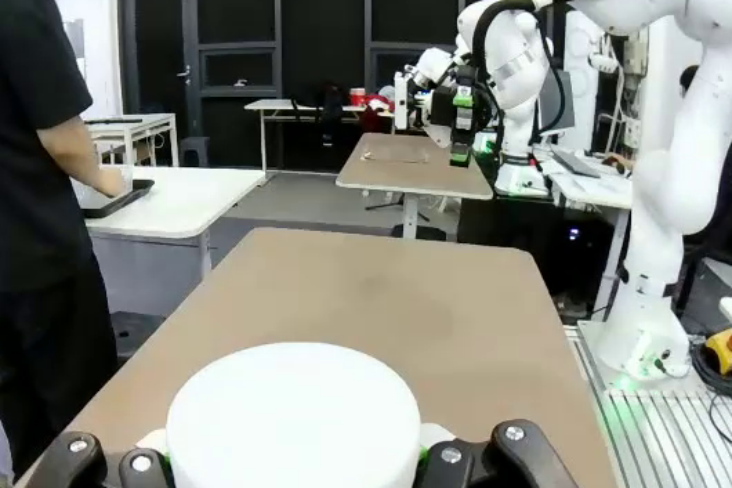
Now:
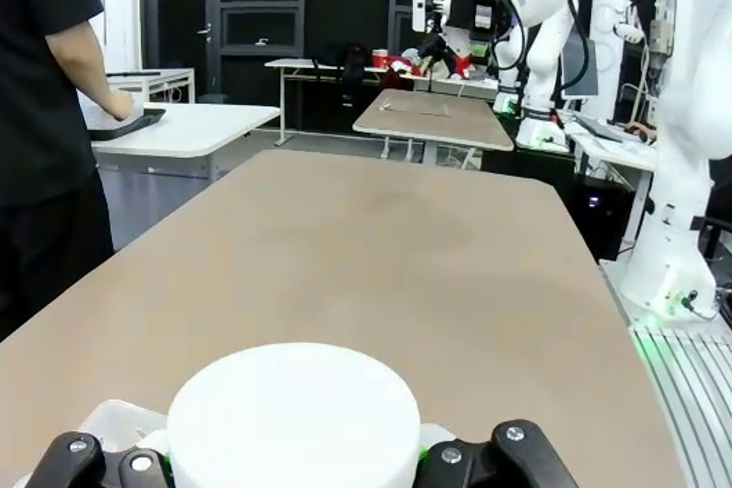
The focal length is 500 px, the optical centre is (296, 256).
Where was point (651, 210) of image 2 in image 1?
[625, 280]
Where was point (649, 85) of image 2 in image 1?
[625, 107]
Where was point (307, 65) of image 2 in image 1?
[286, 106]
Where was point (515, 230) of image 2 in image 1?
[495, 313]
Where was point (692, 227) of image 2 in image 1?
[665, 294]
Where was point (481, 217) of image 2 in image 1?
[463, 301]
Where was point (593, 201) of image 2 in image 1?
[573, 233]
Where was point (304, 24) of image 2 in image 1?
[282, 64]
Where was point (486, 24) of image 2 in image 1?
[467, 125]
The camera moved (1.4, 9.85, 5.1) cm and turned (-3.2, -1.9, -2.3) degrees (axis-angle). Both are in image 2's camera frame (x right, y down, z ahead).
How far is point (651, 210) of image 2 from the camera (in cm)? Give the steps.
In image 1: (625, 280)
Lens distortion: too large to triangulate
Depth by eye ≈ 68.1 cm
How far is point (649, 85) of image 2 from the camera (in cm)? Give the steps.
In image 1: (625, 107)
Lens distortion: too large to triangulate
Depth by eye ≈ 349.0 cm
